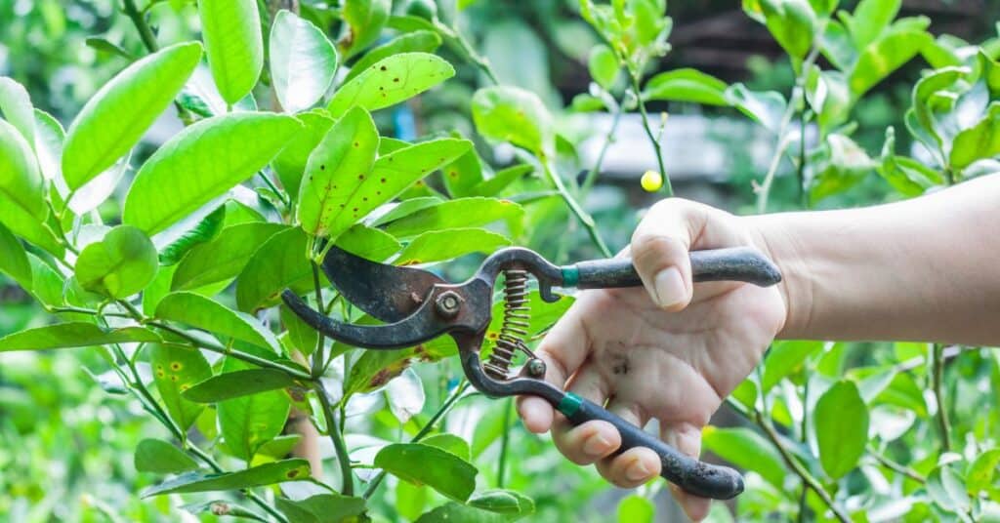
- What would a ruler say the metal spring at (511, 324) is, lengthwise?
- Roughly 4.5 cm
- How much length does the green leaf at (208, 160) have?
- Roughly 6.8 cm
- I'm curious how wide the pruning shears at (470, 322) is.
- Roughly 5.9 cm
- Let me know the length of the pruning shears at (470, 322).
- Roughly 19.8 cm
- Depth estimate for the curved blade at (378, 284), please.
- Roughly 69.7 cm
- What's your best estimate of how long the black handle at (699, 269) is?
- Roughly 8.6 cm
